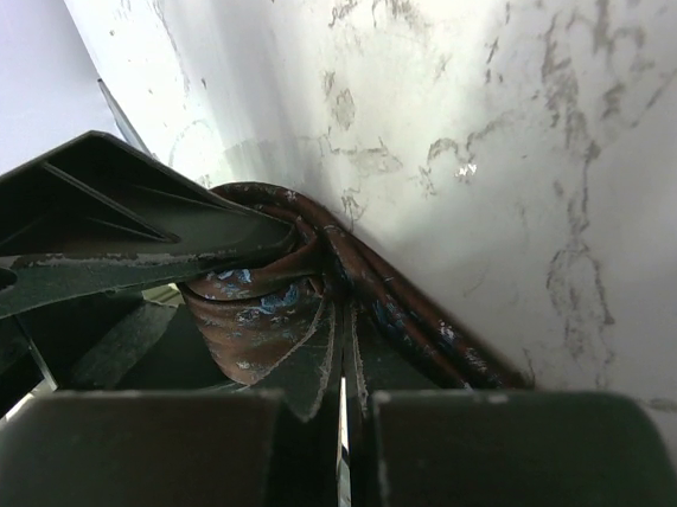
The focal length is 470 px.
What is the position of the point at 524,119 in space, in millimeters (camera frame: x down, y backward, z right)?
(-19, -63, 26)

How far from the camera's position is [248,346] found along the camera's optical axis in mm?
151

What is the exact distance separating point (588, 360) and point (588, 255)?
0.068 feet

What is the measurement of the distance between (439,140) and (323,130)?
46 millimetres

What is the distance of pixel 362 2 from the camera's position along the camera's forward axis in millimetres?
82

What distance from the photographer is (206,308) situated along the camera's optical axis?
14.6 centimetres

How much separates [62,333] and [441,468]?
18.0 centimetres

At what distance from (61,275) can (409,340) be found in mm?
94

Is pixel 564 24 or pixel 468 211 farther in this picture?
pixel 468 211

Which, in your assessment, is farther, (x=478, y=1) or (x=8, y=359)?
(x=8, y=359)

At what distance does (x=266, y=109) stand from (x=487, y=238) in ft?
0.308

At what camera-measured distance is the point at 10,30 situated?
639mm

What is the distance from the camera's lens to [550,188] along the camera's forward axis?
6.5 cm

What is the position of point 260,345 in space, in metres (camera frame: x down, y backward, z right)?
(0.029, -0.150, -0.025)

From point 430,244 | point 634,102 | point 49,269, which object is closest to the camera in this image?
point 634,102

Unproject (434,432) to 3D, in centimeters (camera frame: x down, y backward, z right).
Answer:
(1.3, -3.2, 0.7)

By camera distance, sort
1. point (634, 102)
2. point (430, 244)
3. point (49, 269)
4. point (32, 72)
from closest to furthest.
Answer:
point (634, 102) → point (430, 244) → point (49, 269) → point (32, 72)

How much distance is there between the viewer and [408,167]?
94mm

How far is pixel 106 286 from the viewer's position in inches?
5.18

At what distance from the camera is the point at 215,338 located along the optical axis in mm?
154

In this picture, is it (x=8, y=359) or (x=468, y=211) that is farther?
(x=8, y=359)

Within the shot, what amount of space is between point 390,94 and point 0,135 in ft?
2.747

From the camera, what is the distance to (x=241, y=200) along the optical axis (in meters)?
0.166
